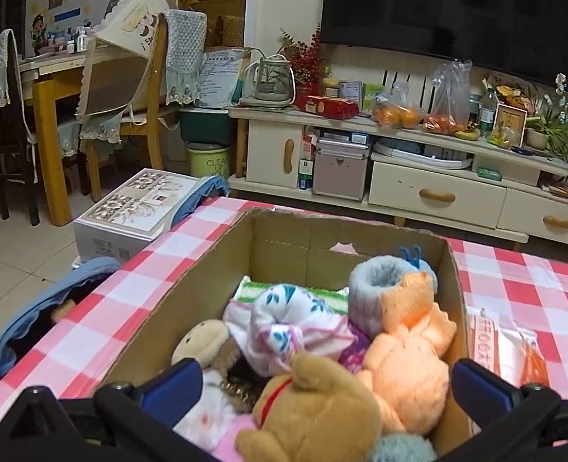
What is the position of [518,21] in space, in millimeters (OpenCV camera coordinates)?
(876, -863, 1145)

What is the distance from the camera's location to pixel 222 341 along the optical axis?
0.866 feet

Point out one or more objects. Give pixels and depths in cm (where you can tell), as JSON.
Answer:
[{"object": "brown plush bear", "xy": [316, 421], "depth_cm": 16.7}, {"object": "printed carton", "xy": [135, 214], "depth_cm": 59.6}, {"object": "cardboard box", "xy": [207, 271], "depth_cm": 30.9}, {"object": "grey sock roll", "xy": [375, 286]}, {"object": "orange knitted toy", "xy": [408, 353], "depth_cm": 22.0}]

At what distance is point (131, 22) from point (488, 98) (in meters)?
1.388

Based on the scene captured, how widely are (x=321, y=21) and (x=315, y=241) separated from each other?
1.378 m

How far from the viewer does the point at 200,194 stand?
2.077 ft

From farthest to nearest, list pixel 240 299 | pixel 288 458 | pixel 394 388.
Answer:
pixel 240 299
pixel 394 388
pixel 288 458

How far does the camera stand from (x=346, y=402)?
0.563ft

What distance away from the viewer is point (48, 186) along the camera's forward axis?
4.552 feet

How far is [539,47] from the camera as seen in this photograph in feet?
3.788

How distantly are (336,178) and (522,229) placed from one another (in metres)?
0.743

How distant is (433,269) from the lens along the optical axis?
0.350 m

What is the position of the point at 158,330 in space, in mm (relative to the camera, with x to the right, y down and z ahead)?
(-85, 65, 243)

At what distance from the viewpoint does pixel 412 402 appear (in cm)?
20.1

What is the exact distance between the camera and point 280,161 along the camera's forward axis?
1.506 metres

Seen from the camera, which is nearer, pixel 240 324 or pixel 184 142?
pixel 240 324

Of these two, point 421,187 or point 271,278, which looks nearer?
point 271,278

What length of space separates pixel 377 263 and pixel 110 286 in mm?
302
